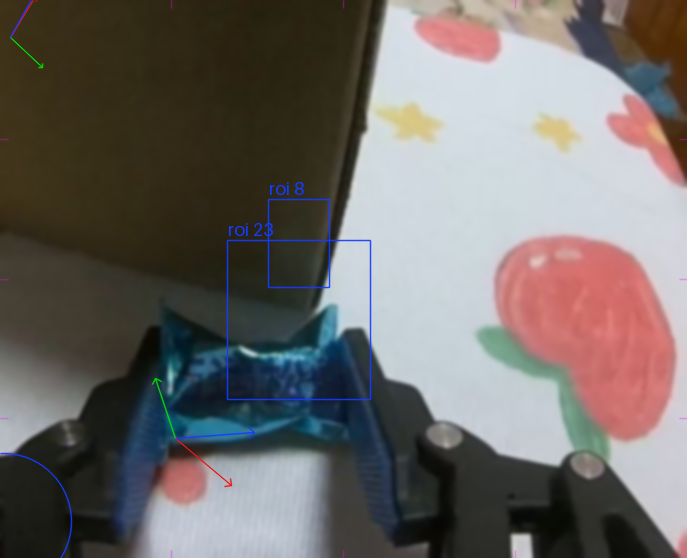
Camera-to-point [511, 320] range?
14.6 cm
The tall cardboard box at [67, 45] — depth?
6.5 cm
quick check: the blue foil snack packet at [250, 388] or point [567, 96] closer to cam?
the blue foil snack packet at [250, 388]
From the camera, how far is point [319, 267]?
11.7 cm
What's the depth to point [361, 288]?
14.5 cm
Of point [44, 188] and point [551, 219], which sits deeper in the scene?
point [551, 219]
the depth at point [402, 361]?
13.5 cm
